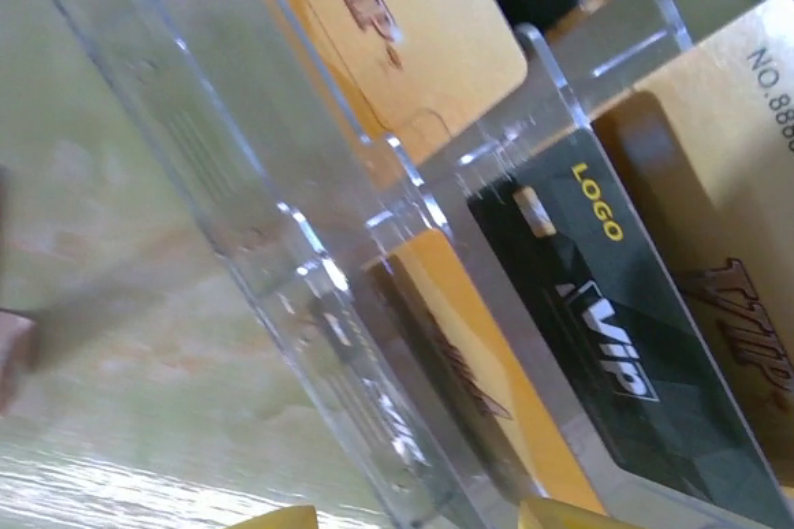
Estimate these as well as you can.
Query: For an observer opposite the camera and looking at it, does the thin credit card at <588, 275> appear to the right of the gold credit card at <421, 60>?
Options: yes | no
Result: no
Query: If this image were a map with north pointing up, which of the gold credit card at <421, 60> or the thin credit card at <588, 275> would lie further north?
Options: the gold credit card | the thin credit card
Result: the gold credit card
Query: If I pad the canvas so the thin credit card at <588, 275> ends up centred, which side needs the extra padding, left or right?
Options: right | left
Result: right
